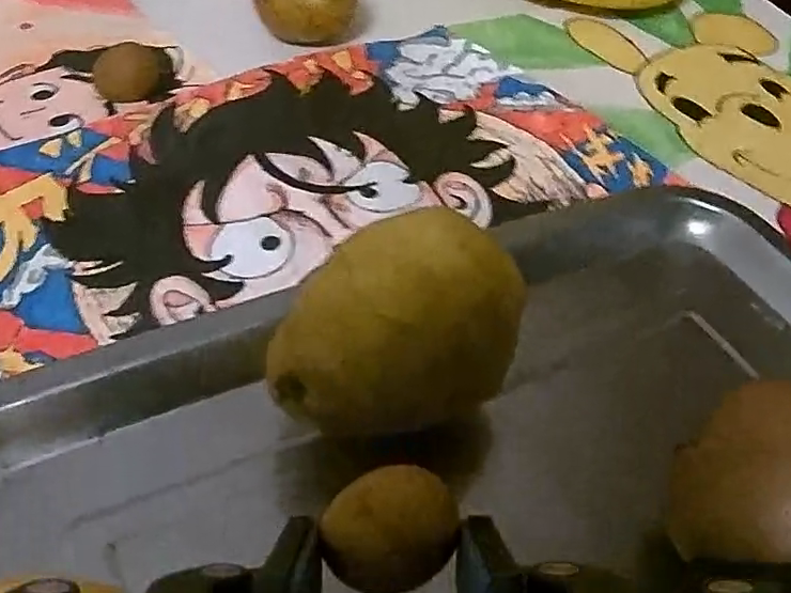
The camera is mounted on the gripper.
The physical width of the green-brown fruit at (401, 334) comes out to 6 centimeters.
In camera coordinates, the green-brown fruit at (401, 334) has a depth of 18 centimeters.
